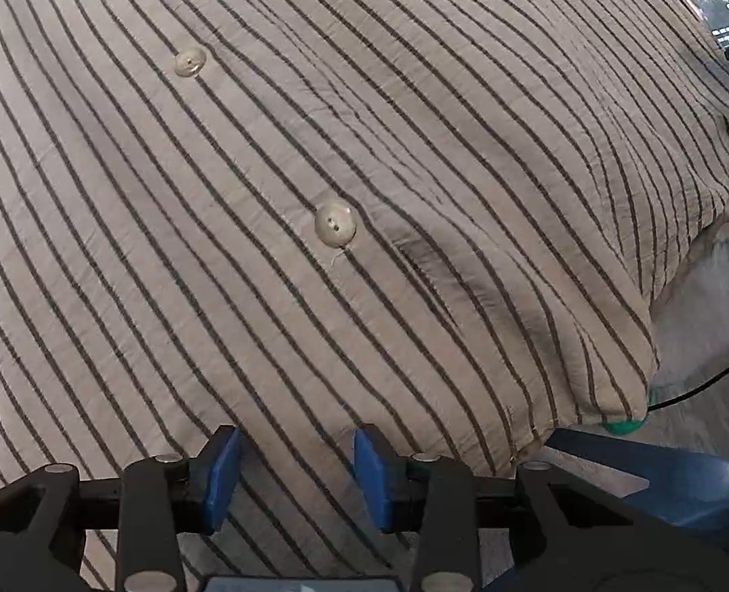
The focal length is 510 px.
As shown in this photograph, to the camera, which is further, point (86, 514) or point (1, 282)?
point (1, 282)

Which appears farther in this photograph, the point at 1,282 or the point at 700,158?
the point at 700,158

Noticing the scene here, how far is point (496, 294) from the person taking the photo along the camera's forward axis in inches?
7.66

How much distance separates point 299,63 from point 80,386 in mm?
168

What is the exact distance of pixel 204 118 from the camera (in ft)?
0.668

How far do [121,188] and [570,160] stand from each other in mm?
196

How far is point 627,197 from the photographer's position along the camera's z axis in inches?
8.50

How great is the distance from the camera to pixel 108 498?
86 millimetres

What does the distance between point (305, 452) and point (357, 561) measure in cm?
4.7

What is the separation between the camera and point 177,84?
207 mm

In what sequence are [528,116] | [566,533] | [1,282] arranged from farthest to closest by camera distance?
1. [528,116]
2. [1,282]
3. [566,533]

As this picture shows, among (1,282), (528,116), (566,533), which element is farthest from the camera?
(528,116)

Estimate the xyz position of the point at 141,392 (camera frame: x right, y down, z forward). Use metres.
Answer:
(-0.083, 0.036, 0.175)

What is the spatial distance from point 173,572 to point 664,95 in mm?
321

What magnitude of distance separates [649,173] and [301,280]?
18.5 cm

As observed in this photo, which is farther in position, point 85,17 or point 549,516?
point 85,17

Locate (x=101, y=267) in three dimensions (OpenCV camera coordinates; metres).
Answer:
(-0.105, -0.012, 0.184)

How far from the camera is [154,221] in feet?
0.626

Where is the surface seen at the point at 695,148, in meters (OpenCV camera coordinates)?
(0.197, -0.087, 0.243)

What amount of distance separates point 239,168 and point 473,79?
0.375 feet

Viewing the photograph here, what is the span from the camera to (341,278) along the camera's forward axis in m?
0.193

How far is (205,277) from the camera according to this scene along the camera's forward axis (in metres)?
0.188

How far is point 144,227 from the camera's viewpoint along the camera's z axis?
19.0 centimetres
